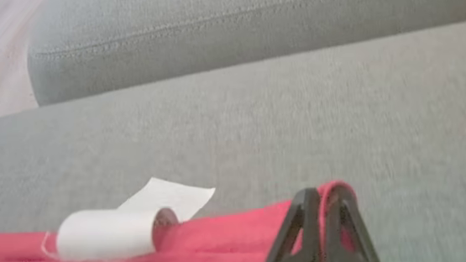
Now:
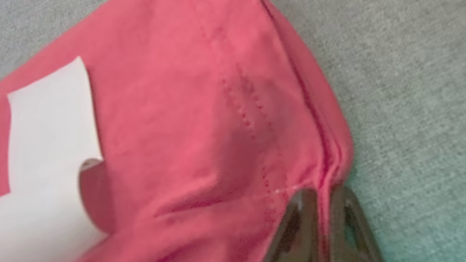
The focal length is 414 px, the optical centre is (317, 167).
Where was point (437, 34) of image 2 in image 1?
out of view
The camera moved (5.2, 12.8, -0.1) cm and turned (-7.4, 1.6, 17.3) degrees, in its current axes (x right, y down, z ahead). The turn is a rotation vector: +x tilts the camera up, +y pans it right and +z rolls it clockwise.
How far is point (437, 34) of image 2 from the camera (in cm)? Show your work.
Match in image 1: out of view, so can't triangulate
Depth ≈ 11.2 cm
